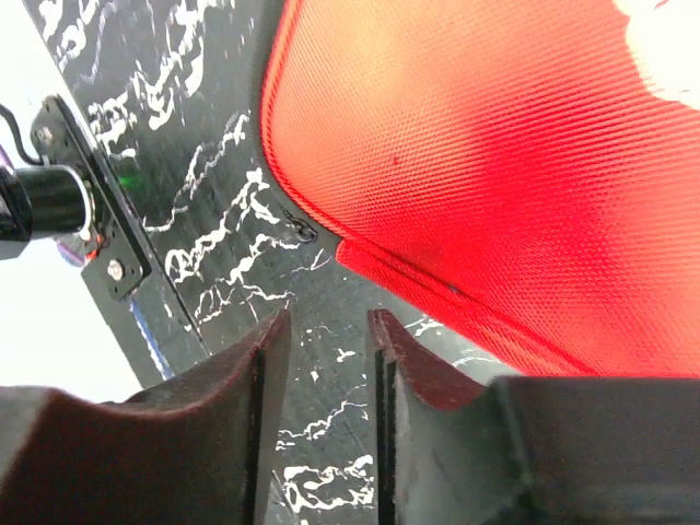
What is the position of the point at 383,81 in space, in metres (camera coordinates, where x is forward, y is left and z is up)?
(0.133, -0.010, 0.058)

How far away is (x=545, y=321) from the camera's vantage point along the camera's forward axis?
12.6cm

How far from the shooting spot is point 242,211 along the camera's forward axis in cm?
31.3

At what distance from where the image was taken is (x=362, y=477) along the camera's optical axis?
1.022 ft

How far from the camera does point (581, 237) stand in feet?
0.383

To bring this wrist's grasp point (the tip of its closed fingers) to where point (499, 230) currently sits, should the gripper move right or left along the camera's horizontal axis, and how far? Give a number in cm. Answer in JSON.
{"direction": "right", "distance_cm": 5.2}

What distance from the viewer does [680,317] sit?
0.108m

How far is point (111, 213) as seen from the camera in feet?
1.288

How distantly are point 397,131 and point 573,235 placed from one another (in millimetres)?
60

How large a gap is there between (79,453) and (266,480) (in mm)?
83

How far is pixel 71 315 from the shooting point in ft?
1.612

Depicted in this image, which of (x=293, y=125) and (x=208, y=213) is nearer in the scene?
(x=293, y=125)

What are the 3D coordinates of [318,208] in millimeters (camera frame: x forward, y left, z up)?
(163, 12, 22)

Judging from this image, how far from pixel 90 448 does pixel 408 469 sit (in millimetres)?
51

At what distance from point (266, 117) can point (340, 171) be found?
38 mm

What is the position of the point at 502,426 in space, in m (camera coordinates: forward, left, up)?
(0.040, -0.014, -0.015)

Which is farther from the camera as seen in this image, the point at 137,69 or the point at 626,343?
the point at 137,69

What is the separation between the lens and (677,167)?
0.101 metres

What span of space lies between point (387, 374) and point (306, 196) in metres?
0.087

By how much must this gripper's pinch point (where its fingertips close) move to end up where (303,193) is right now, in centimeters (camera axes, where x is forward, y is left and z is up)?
(1.5, 1.0, 4.5)

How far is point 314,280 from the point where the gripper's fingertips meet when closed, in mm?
145

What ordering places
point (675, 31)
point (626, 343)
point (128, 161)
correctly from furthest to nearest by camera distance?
point (128, 161), point (626, 343), point (675, 31)

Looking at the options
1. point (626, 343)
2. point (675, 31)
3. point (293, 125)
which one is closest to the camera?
point (675, 31)

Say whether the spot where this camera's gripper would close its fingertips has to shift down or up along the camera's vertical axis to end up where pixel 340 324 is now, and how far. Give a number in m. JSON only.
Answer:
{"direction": "down", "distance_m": 0.022}

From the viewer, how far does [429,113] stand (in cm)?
12.8

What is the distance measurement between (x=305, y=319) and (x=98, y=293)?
271mm

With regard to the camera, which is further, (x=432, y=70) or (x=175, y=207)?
(x=175, y=207)
